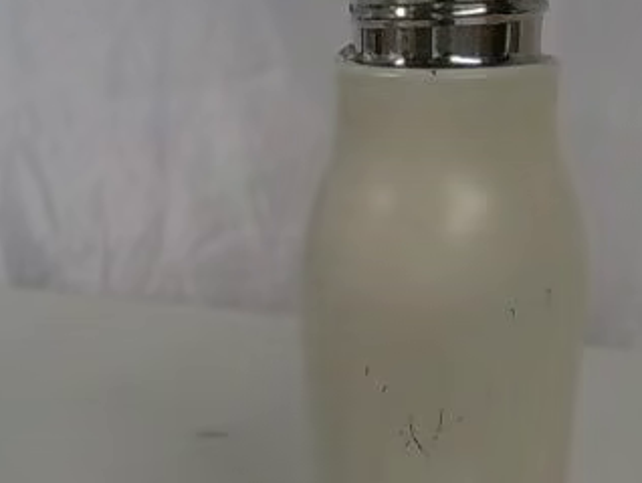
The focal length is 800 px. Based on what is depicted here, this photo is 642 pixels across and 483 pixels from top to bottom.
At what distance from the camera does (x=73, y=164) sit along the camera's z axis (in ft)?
2.223

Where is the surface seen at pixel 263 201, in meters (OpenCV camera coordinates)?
(-0.044, -0.030, 0.625)

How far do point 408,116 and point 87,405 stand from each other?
36.7 centimetres

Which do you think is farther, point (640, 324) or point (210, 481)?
point (640, 324)

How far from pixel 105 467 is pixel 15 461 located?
0.168 ft

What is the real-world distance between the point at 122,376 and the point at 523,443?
374mm

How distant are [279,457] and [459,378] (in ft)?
0.856

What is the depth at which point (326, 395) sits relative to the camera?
0.171 meters

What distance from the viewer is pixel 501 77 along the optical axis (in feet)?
0.498

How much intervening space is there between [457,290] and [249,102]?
0.474m

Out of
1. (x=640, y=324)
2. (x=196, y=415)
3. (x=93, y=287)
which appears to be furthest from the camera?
(x=93, y=287)

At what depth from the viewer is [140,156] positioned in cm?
65.2

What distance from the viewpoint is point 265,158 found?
2.013ft

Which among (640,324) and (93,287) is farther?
(93,287)

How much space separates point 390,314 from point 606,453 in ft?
0.922

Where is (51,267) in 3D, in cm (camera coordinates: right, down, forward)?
(-23.8, 2.5, 71.9)

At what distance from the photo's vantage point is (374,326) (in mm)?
156

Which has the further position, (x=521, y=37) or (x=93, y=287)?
(x=93, y=287)

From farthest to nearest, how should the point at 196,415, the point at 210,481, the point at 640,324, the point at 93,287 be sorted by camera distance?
1. the point at 93,287
2. the point at 640,324
3. the point at 196,415
4. the point at 210,481

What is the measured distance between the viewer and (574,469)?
0.374 metres

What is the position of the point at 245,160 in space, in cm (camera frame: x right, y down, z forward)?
(-5.7, -6.0, 62.0)

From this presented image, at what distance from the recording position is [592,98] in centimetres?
52.0

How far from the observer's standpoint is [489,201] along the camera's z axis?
0.150 meters
